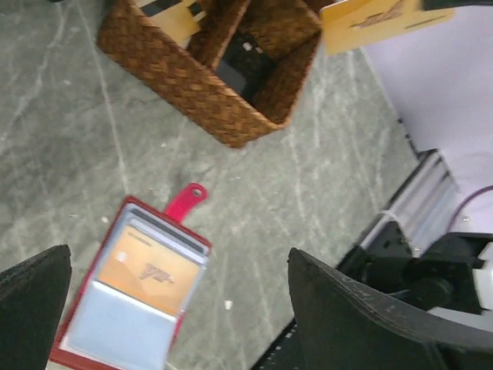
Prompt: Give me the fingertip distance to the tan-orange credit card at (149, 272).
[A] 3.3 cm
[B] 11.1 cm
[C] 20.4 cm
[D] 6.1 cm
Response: [C] 20.4 cm

